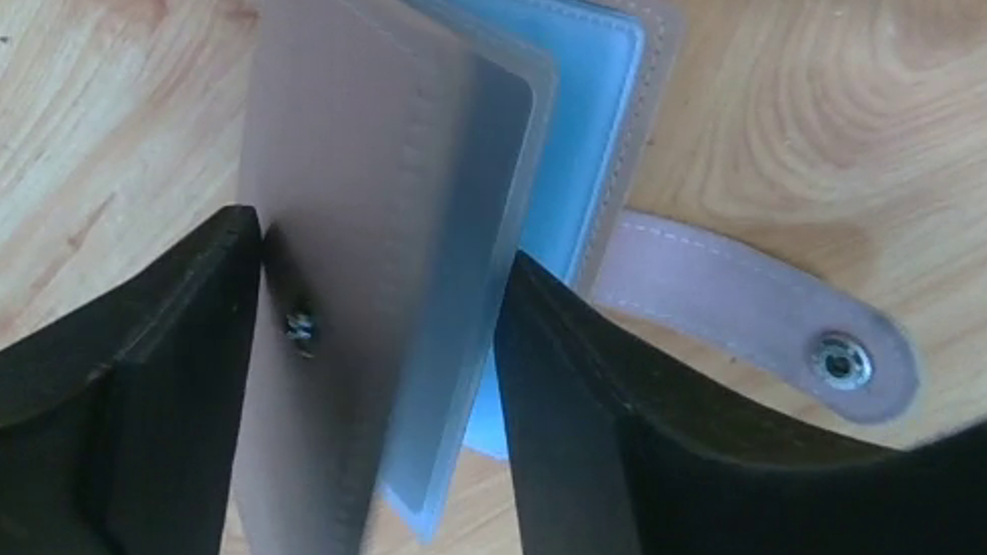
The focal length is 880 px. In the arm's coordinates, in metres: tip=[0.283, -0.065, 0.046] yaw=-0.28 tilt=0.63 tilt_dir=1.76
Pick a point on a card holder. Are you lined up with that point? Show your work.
Card holder: pixel (461, 69)
Spot straight below the gripper: (362, 262)
Error right in the image ~ 0.021 m
Error up in the image ~ 0.040 m
Image right, in the arm's axes = (cos(yaw), sin(yaw)) = (cos(-0.28), sin(-0.28)) = (0.961, -0.276)
Image up, in the arm's axes = (-sin(yaw), cos(yaw)) = (0.276, 0.961)
Move = error right * image right + error up * image up = 0.021 * (0.961, -0.276) + 0.040 * (0.276, 0.961) = (0.031, 0.033) m
Goal = tip + move = (0.283, -0.065) + (0.031, 0.033) = (0.314, -0.032) m
Distance to move = sqrt(0.031**2 + 0.033**2) = 0.045 m
Lined up (within 0.02 m)? 0.045 >= 0.02, so no
